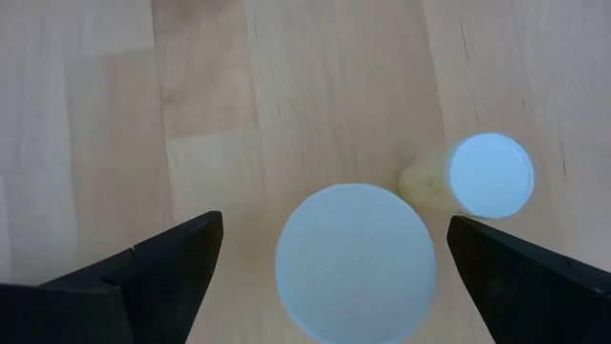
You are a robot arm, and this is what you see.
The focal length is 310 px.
Work out how far left or right the white-capped medicine bottle near (355, 263) is from the claw. (Unit: centimetres) I'd say 0.3 cm to the right.
How far off is the white-capped medicine bottle near (355, 263) from whoever took this picture? (Unit: centimetres) Around 8.2 cm.
